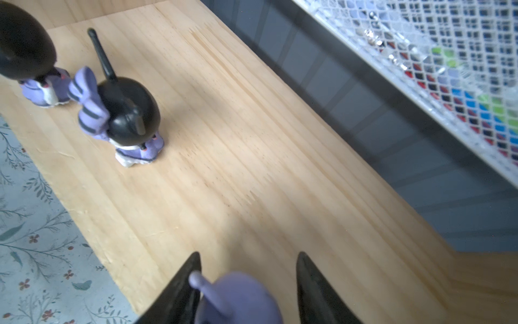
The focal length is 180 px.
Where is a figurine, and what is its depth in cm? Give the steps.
Position in the image: (119, 114)
Opposite edges: (82, 129), (136, 81)
Size in the image = √((136 - 82)² + (129 - 81)²) = 72 px
Physical size ≈ 3.4 cm
Depth = focal length · physical size / size in the image = 180 · 3.4 / 72 = 8.5 cm
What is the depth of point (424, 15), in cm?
14.5
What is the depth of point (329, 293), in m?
0.068
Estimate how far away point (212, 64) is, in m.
0.179
